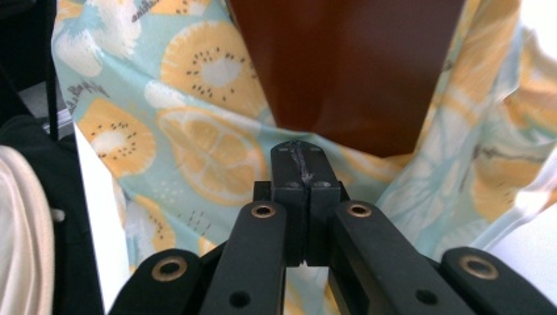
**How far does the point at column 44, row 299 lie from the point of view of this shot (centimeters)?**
20.2 cm

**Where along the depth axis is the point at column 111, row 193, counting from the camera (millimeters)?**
219 mm

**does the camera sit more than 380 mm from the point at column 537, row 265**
no

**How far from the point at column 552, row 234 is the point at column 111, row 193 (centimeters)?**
29.0 cm

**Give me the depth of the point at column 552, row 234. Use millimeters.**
160 mm

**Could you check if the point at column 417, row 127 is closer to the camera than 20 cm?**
yes

